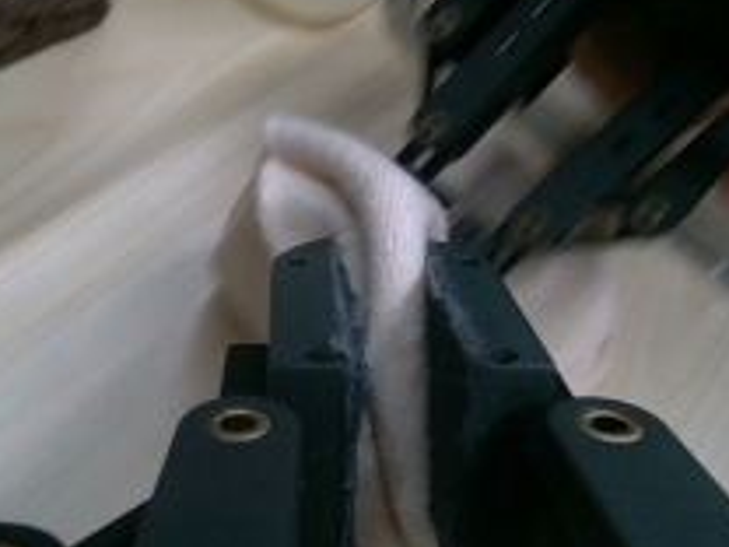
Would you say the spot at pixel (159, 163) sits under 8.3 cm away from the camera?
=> No.
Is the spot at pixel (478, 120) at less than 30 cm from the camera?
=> Yes.
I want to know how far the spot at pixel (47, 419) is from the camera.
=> ~15.0 cm.
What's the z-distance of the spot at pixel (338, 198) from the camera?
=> ~12.6 cm.
